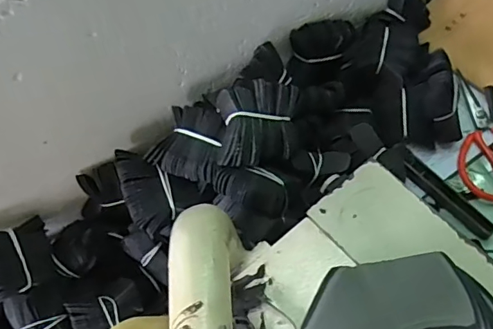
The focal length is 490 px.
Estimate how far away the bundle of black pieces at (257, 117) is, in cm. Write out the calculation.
Edges: (255, 79), (255, 166)
True size: about 8.6 cm
Size in pixels = 166 - 79 = 87 px
Distance from the camera = focal length * true size / size in pixels = 490 * 8.6 / 87 = 48.4 cm
